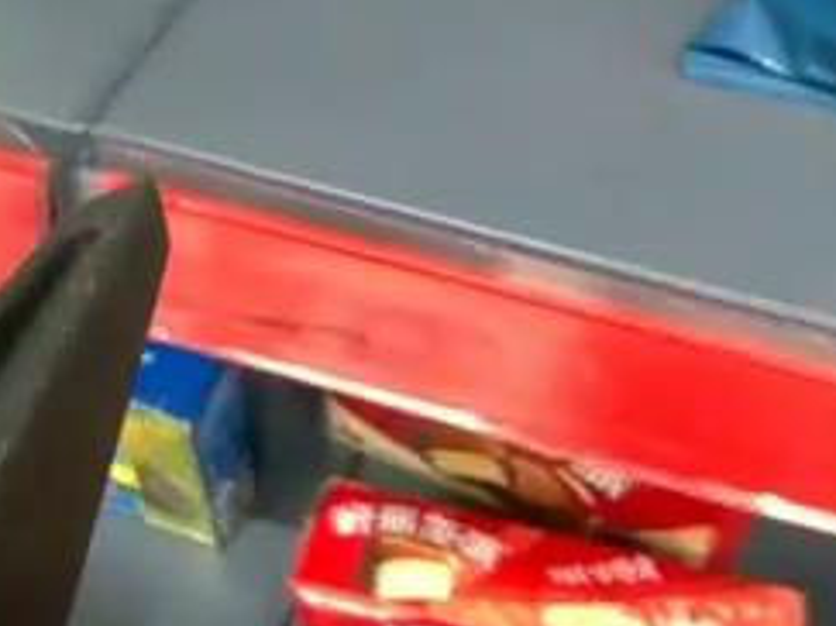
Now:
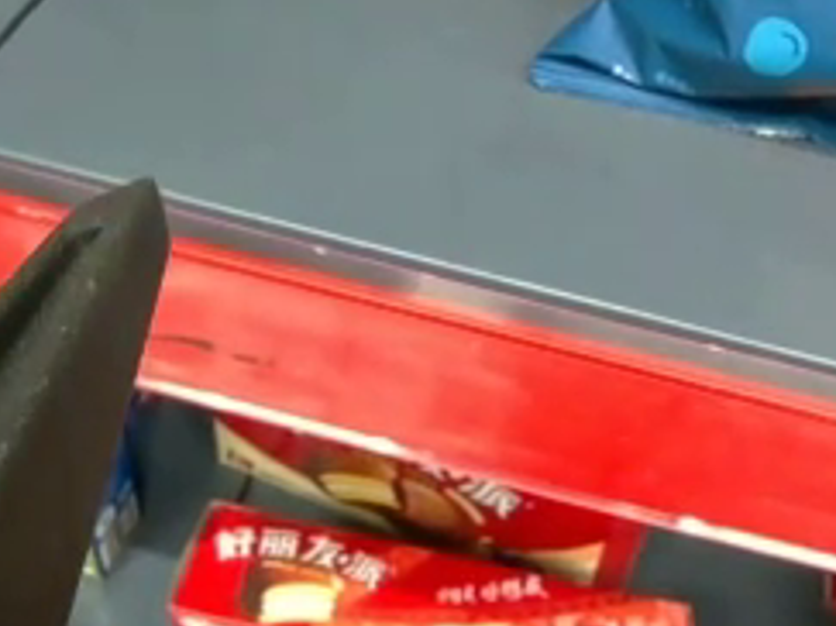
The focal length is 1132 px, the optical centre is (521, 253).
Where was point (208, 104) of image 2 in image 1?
[358, 98]
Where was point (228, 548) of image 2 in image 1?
[348, 524]
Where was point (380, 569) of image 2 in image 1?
[495, 548]
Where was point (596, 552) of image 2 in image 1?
[707, 535]
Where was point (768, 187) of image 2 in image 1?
out of view
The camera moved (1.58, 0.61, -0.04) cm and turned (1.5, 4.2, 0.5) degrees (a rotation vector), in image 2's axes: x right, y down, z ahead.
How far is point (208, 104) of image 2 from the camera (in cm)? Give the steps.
Same point in image 1: (358, 98)
Lens distortion: small
Corrected for the turn = (358, 98) rotated by (-1.5, -4.2, -0.5) degrees = (272, 128)
Disparity in x = 272 - 208 = 64 px
Pixels from centre = 272 - 521 = -249 px
Depth = (focal length * move right - pixels from centre * move ahead) / disparity = (1132 * 1.58 - (-249) * (-0.04)) / 64 = (1788.56 - 9.96) / 64 = 1778.6 / 64 = 27.8 cm
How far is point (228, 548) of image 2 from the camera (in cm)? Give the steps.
Same point in image 1: (348, 524)
Lens distortion: small
Corrected for the turn = (348, 524) rotated by (-1.5, -4.2, -0.5) degrees = (263, 562)
Disparity in x = 263 - 228 = 35 px
Pixels from centre = 263 - 521 = -258 px
Depth = (focal length * move right - pixels from centre * move ahead) / disparity = (1132 * 1.58 - (-258) * (-0.04)) / 35 = (1788.56 - 10.32) / 35 = 1778.24 / 35 = 50.8 cm
